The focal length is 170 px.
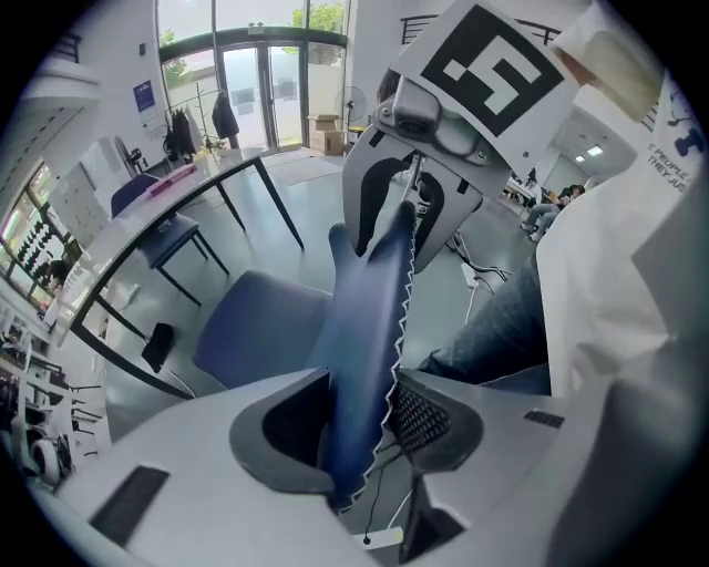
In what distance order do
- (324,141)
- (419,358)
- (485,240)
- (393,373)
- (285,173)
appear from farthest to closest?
(324,141) → (285,173) → (485,240) → (419,358) → (393,373)

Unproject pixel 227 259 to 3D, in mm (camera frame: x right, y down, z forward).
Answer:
(-1023, -236, 1162)

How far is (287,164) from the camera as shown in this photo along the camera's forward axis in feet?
8.265

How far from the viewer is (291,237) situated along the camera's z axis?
4.389 ft

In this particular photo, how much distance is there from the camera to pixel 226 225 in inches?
56.19

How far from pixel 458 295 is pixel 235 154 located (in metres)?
1.623

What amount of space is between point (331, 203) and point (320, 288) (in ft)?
3.707

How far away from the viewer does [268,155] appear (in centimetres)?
289.0

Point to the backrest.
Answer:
(371, 331)

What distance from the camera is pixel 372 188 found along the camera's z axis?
0.422 ft

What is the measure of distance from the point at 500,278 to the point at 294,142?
4.660m

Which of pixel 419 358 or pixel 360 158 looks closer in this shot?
pixel 360 158

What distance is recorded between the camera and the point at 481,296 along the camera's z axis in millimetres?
1121

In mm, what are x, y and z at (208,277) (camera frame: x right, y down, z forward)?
(-1115, -88, 1052)

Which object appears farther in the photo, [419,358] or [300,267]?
[300,267]

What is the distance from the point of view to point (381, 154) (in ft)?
0.328

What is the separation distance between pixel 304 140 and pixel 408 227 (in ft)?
15.496

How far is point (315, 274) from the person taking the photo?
3.708ft
